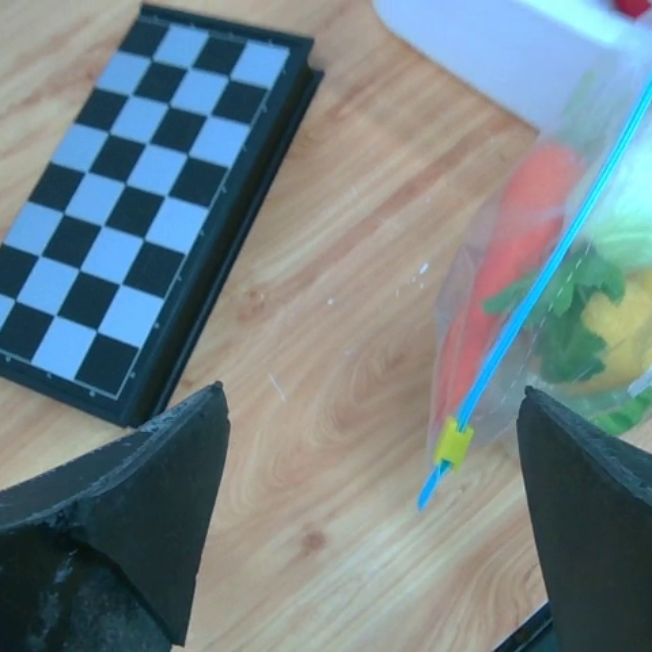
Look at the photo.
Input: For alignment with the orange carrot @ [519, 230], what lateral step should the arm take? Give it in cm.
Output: right by 6.2 cm
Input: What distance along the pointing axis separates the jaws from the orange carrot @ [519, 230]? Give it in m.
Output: 0.115 m
